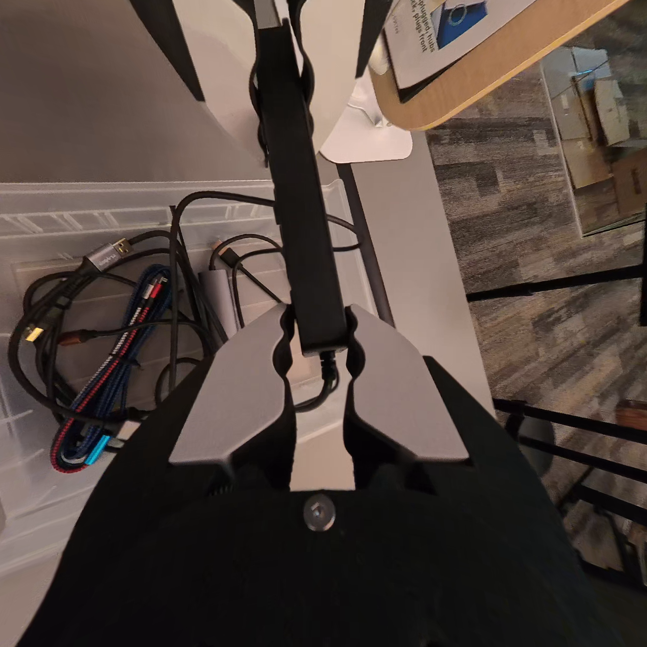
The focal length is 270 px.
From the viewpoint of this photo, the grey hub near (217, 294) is 28 centimetres away.
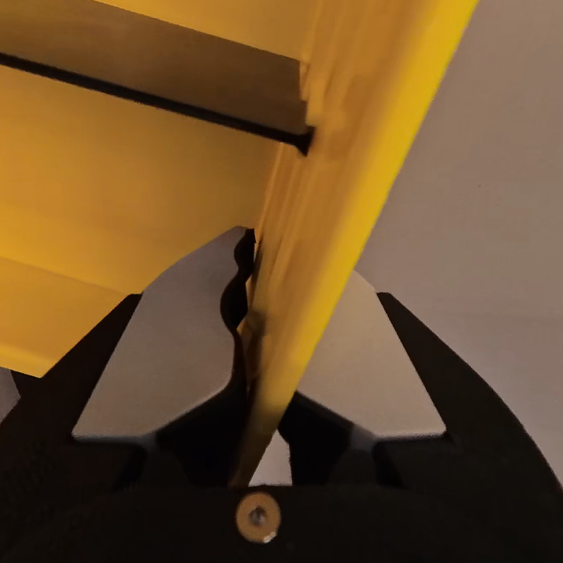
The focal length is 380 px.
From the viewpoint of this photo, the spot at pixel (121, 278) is 20 centimetres away.
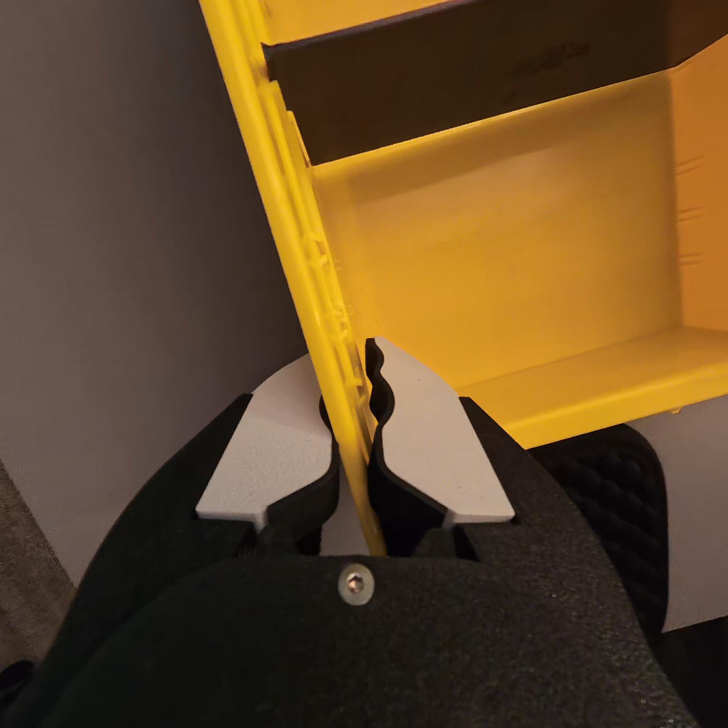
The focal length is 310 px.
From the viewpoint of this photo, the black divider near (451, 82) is 12 centimetres away.
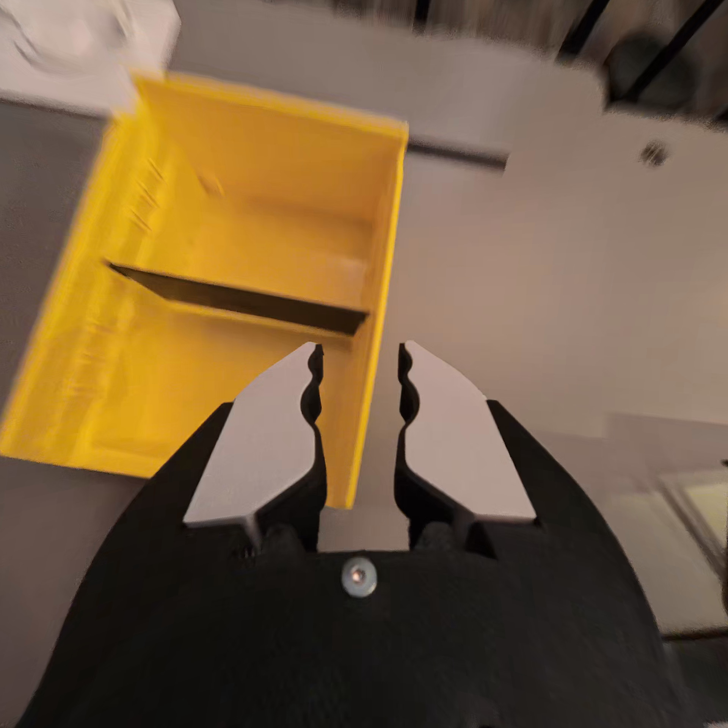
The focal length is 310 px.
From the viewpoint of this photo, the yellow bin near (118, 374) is 25 centimetres away.
